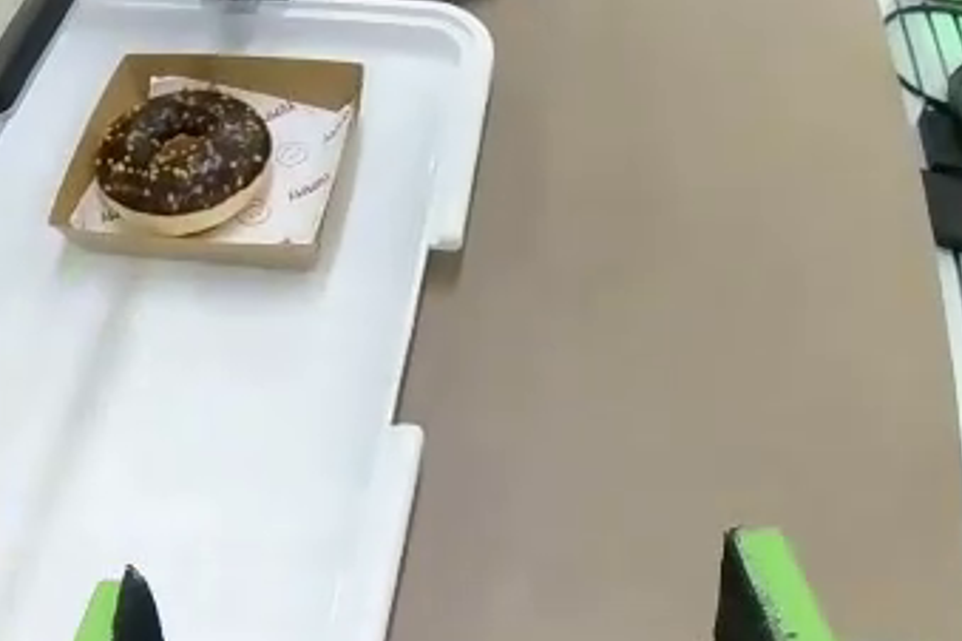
To fit around the chocolate donut, the fingers should spread 0.096 m.
Relative to the camera, the chocolate donut sits at a depth of 0.551 m.
